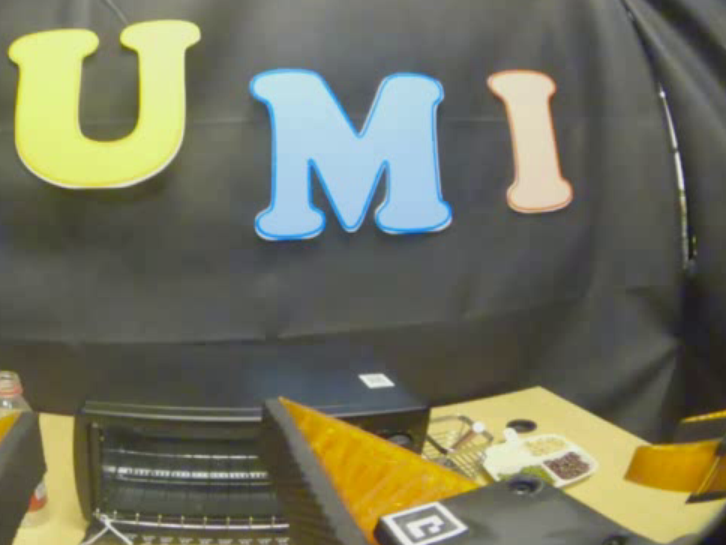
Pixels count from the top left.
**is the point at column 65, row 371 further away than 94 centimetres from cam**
No.

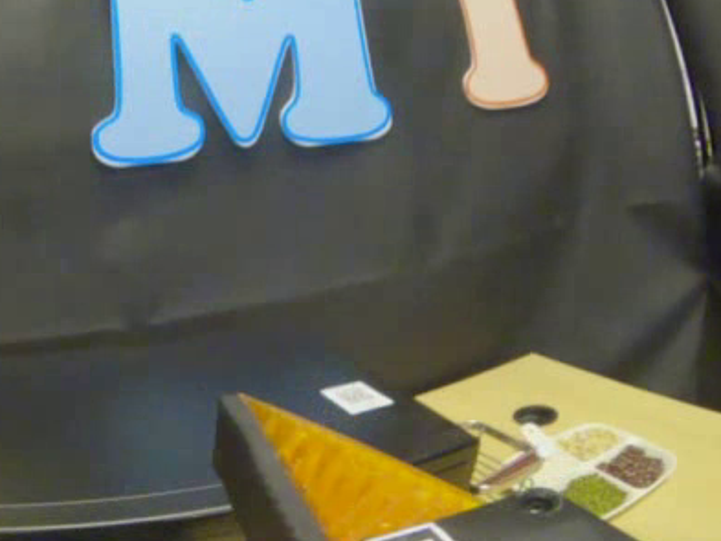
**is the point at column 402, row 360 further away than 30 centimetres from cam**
Yes.

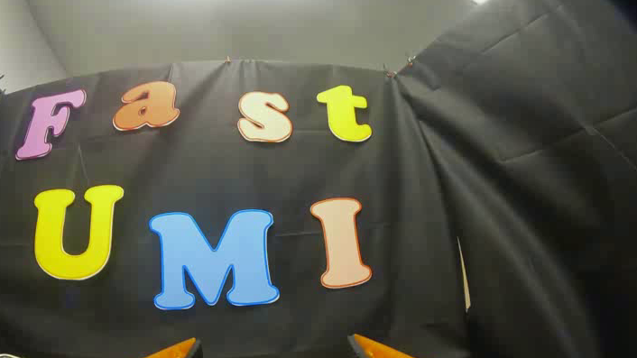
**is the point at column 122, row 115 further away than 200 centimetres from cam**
No.

